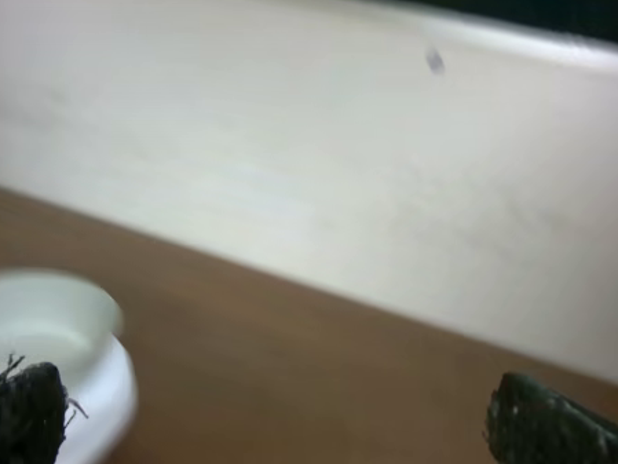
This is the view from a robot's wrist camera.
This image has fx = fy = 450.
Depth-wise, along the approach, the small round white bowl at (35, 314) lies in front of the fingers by 0.225 m.
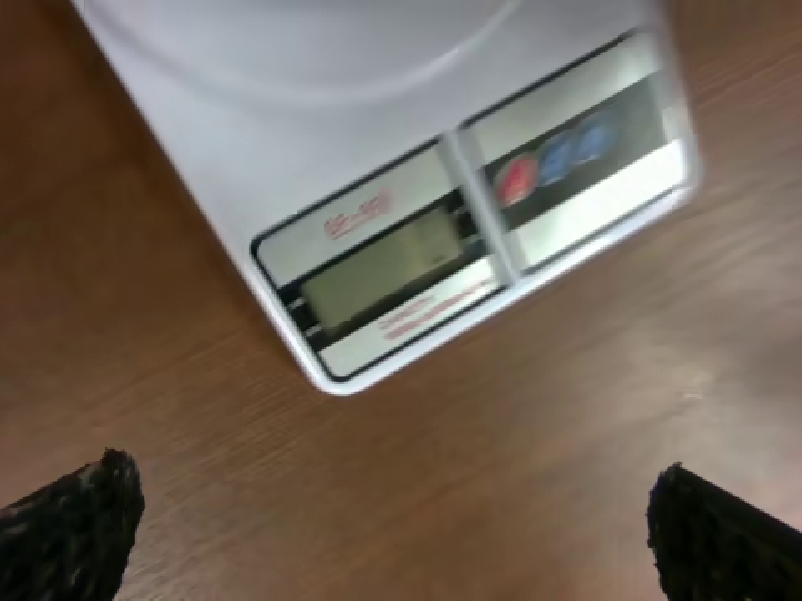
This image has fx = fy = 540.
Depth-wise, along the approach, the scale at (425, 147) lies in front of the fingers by 0.099 m.
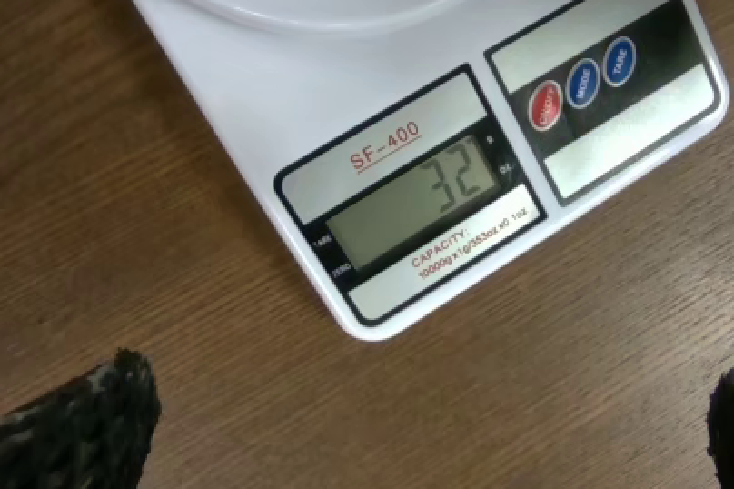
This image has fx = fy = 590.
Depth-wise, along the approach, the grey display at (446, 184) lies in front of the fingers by 0.093 m.
